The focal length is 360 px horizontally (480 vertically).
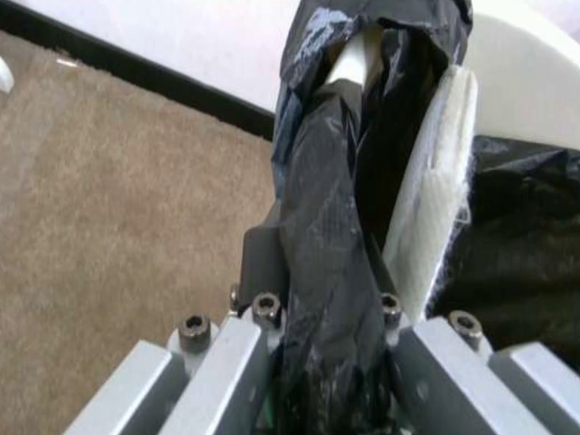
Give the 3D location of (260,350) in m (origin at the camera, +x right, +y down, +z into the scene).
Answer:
(-0.007, 0.024, 0.087)

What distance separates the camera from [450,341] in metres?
0.085

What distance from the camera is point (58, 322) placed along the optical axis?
1.495 feet

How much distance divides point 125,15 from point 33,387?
18.58 inches

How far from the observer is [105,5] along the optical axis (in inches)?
24.09

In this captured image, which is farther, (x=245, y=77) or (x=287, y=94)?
(x=245, y=77)

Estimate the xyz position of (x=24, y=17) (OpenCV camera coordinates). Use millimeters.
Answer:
(-475, -268, 615)

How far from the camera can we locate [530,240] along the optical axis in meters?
0.198

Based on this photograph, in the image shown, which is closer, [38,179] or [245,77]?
[38,179]

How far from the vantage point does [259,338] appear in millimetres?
86

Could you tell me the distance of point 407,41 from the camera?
123 mm

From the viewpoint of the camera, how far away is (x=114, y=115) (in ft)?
2.119

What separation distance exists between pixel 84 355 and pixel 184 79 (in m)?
0.422

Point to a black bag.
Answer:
(330, 178)

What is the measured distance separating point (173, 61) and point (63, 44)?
20.2cm

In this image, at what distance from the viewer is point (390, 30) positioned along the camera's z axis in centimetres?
12.1

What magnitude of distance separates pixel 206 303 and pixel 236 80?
0.338 metres

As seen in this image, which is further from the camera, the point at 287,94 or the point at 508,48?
the point at 508,48
